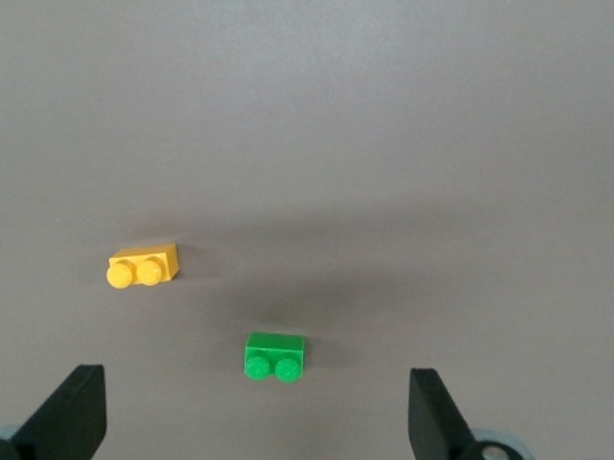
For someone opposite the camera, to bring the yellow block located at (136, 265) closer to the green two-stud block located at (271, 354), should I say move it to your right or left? Left.
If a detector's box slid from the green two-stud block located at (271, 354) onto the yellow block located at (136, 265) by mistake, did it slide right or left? Left.
